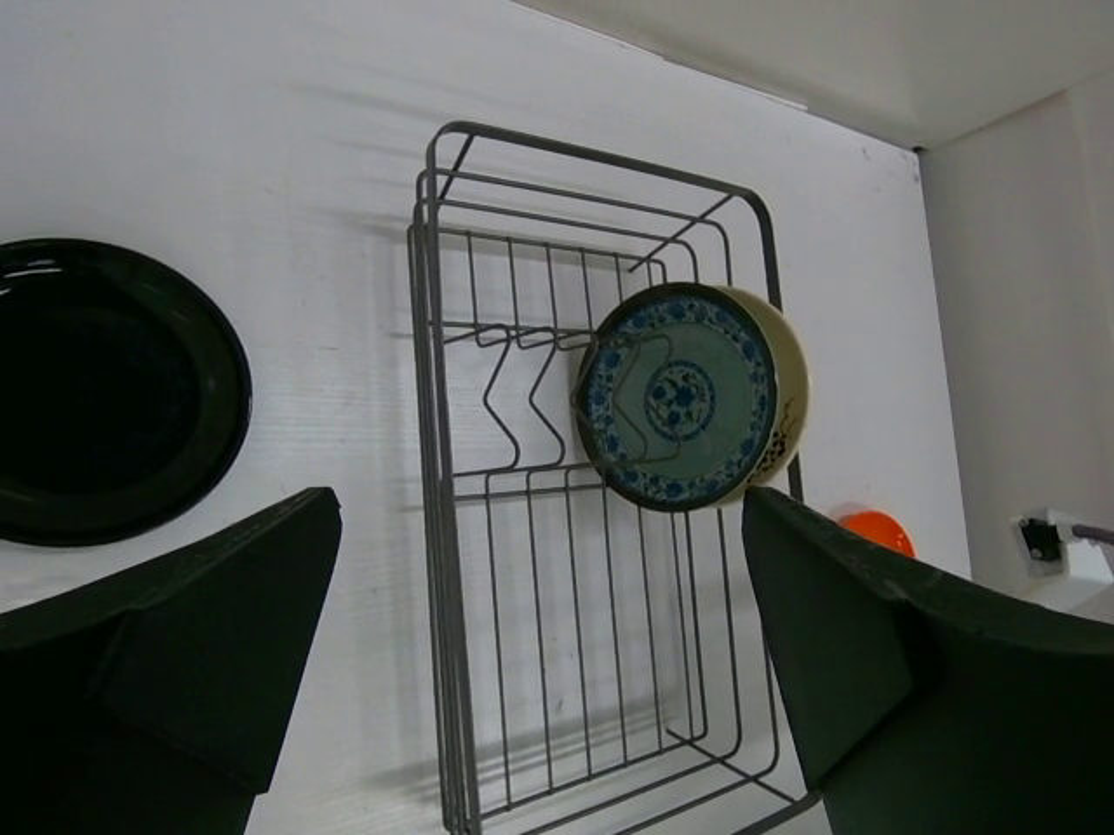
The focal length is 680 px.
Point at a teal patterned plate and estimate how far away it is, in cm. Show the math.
Position in the image: (674, 399)
Edges: (676, 284), (676, 510)
Apparent span = 510 - 284 = 226 px
Actual span: about 14.8 cm
Distance from the camera = focal length * actual span / apparent span = 680 * 14.8 / 226 = 44.5 cm
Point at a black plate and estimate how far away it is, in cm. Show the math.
Position in the image: (126, 378)
Edges: (125, 249), (125, 538)
Apparent span = 538 - 249 = 289 px
Actual span: about 14.5 cm
Distance from the camera = focal length * actual span / apparent span = 680 * 14.5 / 289 = 34.1 cm
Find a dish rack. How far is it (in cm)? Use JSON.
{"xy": [601, 661], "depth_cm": 48.6}
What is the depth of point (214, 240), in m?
0.381
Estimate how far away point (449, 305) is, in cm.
45.5
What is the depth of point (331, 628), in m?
0.390
